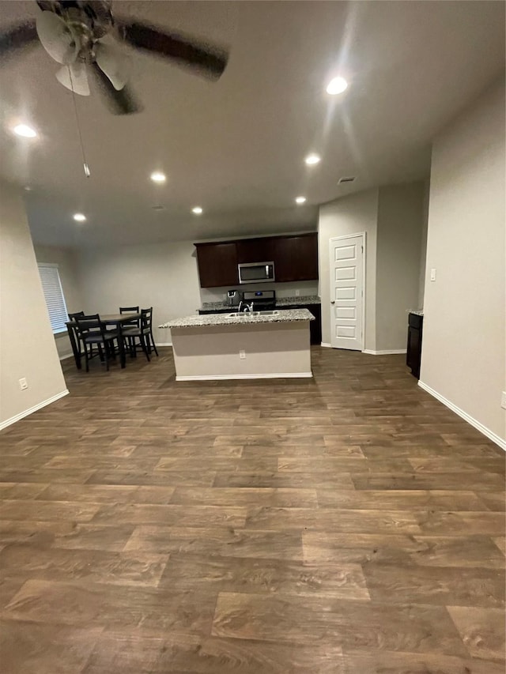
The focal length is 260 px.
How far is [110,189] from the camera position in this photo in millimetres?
3373

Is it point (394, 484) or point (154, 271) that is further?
point (154, 271)

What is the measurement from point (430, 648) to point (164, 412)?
8.37 ft

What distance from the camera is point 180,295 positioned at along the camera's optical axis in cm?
612

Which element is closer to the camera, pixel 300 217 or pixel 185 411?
pixel 185 411

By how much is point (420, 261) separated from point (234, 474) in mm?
4092

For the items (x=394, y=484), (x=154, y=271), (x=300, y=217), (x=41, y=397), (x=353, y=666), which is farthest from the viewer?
(x=154, y=271)

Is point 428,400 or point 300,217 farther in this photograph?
point 300,217

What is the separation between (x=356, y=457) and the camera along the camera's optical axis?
1.95 meters

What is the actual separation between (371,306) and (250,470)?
3.46 m

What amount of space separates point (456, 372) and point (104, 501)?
308cm

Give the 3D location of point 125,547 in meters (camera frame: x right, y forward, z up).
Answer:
(-0.68, 1.38, -1.12)

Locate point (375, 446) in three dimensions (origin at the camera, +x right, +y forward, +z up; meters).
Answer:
(0.98, 2.06, -0.87)

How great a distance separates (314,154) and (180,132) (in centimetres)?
139

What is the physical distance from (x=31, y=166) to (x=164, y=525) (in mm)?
3506

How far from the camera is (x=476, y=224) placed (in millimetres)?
2105

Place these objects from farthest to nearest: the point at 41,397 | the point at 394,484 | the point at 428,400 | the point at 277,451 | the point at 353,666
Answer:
1. the point at 41,397
2. the point at 428,400
3. the point at 277,451
4. the point at 394,484
5. the point at 353,666

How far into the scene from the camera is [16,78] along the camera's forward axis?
1.56m

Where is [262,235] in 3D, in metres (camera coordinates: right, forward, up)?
(0.22, 5.84, 2.31)

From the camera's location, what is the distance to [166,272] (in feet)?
19.9

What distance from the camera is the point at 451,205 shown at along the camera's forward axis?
2396 millimetres

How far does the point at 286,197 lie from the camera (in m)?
4.07

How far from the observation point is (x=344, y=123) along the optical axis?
222 cm
